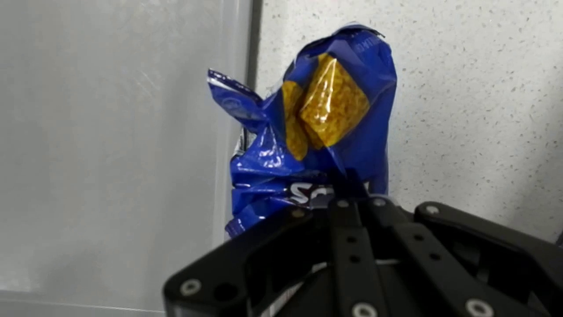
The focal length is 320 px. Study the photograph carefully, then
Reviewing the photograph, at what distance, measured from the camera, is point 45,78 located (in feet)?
0.774

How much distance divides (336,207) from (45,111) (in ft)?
0.799

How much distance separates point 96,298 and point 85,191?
0.385ft

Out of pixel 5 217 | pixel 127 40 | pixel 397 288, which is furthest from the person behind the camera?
pixel 5 217

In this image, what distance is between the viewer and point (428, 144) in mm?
263

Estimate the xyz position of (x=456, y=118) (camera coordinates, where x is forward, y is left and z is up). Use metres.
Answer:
(0.255, -0.137, 0.029)

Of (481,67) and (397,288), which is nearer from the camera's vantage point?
(397,288)

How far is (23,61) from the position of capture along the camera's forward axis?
9.12 inches

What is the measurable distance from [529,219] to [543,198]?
0.88 inches

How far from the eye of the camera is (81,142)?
0.835ft

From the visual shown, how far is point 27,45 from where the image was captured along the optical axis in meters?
0.227

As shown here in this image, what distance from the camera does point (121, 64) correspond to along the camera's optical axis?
9.19 inches

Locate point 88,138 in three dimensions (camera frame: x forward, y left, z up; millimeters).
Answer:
(253, 154, 13)

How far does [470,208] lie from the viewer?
28.6 cm

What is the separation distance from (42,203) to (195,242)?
133mm

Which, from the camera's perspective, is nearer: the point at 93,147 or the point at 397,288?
the point at 397,288

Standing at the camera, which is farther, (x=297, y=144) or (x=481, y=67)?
(x=481, y=67)

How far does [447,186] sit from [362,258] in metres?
0.226

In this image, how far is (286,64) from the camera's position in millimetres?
238

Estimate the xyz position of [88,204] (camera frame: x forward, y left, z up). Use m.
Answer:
(0.275, 0.168, -0.042)

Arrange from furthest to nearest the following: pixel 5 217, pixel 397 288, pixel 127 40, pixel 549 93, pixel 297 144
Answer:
pixel 5 217
pixel 549 93
pixel 127 40
pixel 297 144
pixel 397 288

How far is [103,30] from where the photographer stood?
22.5 centimetres
